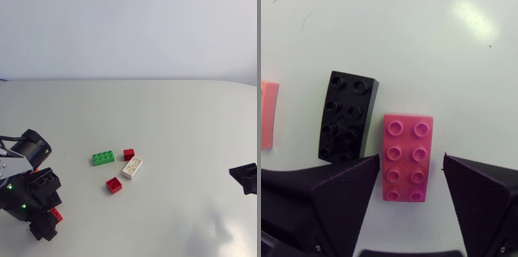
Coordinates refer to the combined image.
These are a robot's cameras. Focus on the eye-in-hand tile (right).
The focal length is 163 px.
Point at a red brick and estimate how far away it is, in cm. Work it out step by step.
Position in the image: (408, 142)
Edges: (381, 157), (429, 159)
Size in the image = √((429 − 381)² + (159 − 157)²) = 48 px
Physical size ≈ 3.5 cm
Distance from the camera = focal length × physical size ÷ size in the image = 163 × 3.5 ÷ 48 = 11.9 cm
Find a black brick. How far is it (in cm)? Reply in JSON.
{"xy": [347, 116], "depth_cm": 9.7}
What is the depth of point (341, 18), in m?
0.110
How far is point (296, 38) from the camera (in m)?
0.109
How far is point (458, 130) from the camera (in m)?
0.122
